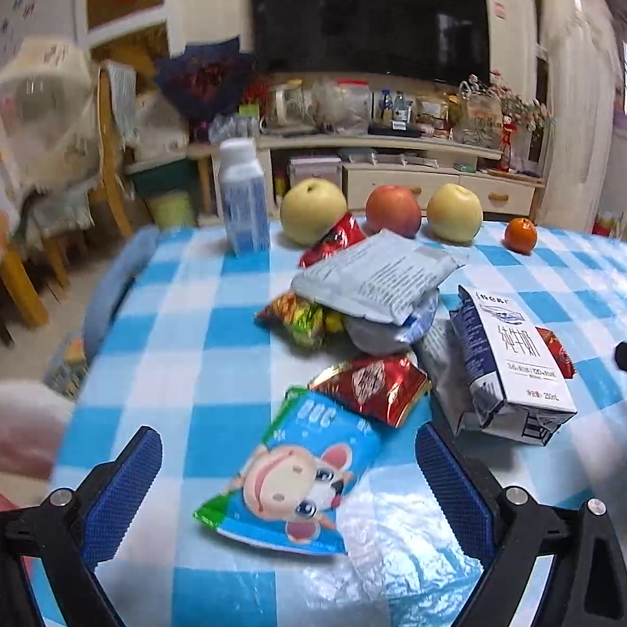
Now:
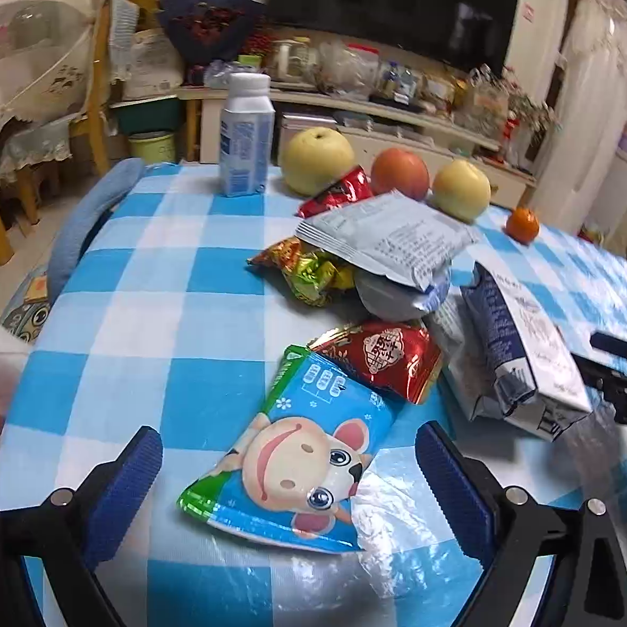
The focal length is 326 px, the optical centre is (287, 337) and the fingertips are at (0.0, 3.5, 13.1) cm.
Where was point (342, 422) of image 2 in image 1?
[329, 447]
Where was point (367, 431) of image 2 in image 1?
[351, 453]
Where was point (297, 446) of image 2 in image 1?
[289, 468]
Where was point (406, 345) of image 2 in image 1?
[387, 375]
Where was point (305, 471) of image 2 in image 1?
[294, 487]
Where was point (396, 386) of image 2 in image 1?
[379, 412]
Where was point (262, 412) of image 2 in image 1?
[262, 443]
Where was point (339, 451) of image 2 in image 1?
[324, 470]
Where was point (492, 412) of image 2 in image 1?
[473, 425]
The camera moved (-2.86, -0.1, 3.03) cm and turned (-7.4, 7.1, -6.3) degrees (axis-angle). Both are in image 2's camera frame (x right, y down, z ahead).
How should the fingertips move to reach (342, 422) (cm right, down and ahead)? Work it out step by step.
Same point in image 1: (329, 447)
Lens distortion: small
Corrected for the turn = (329, 447) rotated by (7.4, -7.1, 6.3) degrees = (278, 403)
Shift in x = 278 - 342 = -64 px
Pixels from centre = 278 - 287 = -9 px
Depth = (focal length × move right - pixels from centre × move ahead) / shift = (326 × (-2.86) - (-9) × 3.03) / (-64) = (-932.36 - (-27.27)) / (-64) = -905.09 / (-64) = 14.1 cm
Right of the camera ≈ 2.5 cm
Down from the camera ≈ 3.8 cm
From the fingertips = (right, down, depth) - fingertips = (2.5, 3.8, 14.1) - (0.0, 3.5, 13.1) = (2.5, 0.3, 1.0) cm
Between the fingers? maybe
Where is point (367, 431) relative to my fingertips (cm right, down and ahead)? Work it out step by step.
Same point in image 1: (351, 453)
Lens distortion: small
Corrected for the turn = (351, 453) rotated by (7.4, -7.1, 6.3) degrees = (298, 410)
Shift in x = 298 - 367 = -69 px
Pixels from centre = 298 - 287 = 11 px
Depth = (focal length × move right - pixels from centre × move ahead) / shift = (326 × (-2.86) - 11 × 3.03) / (-69) = (-932.36 - 33.33) / (-69) = -965.69 / (-69) = 14.0 cm
Right of the camera ≈ 3.6 cm
Down from the camera ≈ 4.3 cm
From the fingertips = (right, down, depth) - fingertips = (3.6, 4.3, 14.0) - (0.0, 3.5, 13.1) = (3.6, 0.8, 0.9) cm
Between the fingers? maybe
